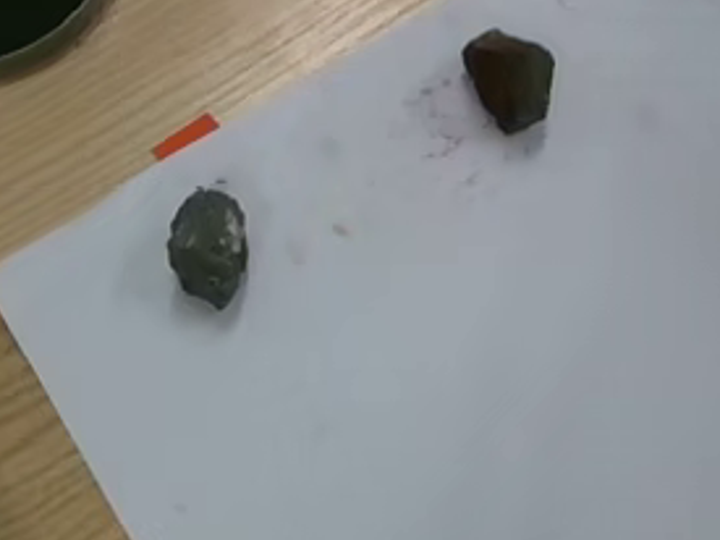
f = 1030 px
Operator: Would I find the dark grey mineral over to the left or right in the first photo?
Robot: left
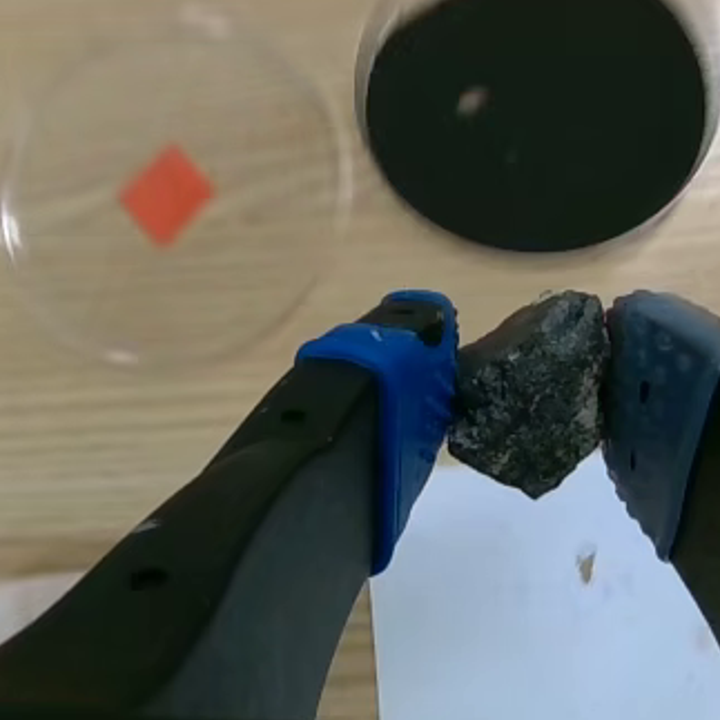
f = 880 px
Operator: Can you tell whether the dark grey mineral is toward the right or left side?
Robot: right
